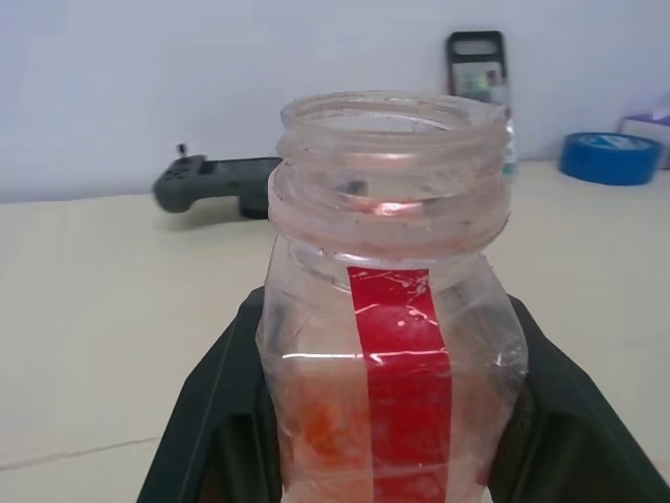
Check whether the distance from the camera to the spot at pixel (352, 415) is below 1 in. Nope
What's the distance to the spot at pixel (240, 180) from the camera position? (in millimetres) 417
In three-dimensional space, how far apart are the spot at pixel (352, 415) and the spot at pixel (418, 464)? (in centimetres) 1.4
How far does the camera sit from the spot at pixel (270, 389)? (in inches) 2.5
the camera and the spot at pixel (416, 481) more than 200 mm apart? Nope
